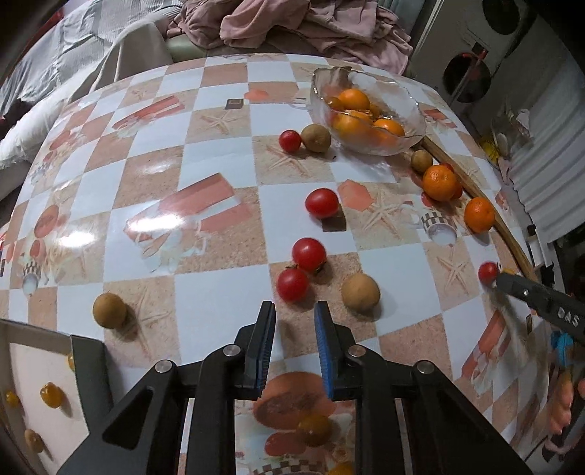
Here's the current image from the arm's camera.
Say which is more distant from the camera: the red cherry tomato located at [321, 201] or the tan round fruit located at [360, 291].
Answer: red cherry tomato
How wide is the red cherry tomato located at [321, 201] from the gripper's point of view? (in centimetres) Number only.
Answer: 2.4
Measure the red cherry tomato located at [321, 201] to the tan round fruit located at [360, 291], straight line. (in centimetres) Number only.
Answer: 6.7
